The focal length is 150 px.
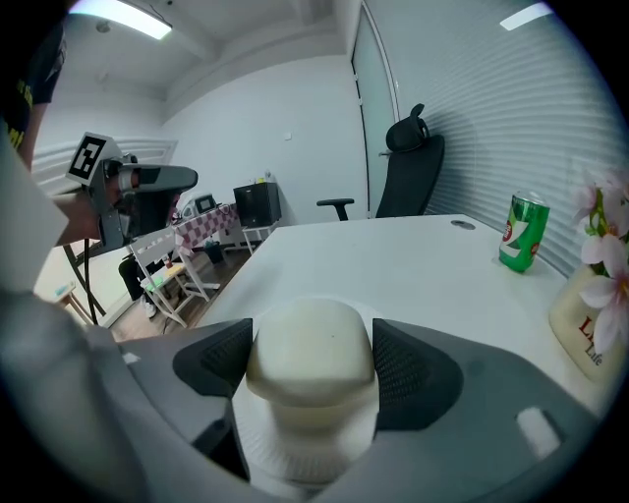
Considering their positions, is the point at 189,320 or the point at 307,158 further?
the point at 307,158

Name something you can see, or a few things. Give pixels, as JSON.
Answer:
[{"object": "bun", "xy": [310, 345]}]

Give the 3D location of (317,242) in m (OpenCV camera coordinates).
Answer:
(0.010, -0.014, 0.306)

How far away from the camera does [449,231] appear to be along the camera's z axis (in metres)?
0.267

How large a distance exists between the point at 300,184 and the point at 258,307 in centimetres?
189.3

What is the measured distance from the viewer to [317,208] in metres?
1.956

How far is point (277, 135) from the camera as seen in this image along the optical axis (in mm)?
1553

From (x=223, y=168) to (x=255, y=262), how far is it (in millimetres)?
2256

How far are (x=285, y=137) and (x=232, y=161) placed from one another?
2.680 feet

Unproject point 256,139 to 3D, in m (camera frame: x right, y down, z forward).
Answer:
(-0.734, -1.407, 1.594)

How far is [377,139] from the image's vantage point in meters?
1.091

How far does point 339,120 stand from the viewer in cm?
140.5

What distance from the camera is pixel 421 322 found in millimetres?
114

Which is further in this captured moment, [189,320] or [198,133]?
[198,133]

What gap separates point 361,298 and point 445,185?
665mm

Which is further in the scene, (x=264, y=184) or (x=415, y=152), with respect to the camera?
(x=264, y=184)

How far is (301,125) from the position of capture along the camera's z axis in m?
1.478

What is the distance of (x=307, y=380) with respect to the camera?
0.181 feet
